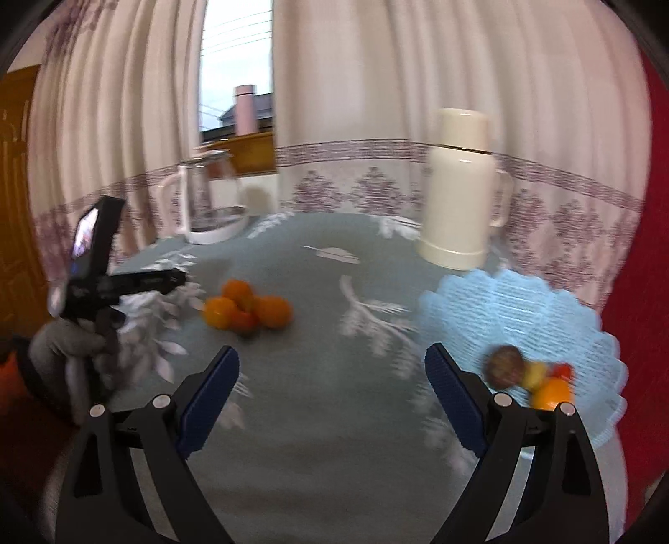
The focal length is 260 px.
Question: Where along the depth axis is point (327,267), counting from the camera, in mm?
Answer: About 382 mm.

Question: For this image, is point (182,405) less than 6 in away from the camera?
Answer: Yes.

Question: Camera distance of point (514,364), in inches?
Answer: About 6.6 in from the camera.

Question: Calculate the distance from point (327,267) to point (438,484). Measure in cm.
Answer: I get 31.4 cm.

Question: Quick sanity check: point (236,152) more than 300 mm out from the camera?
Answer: Yes.

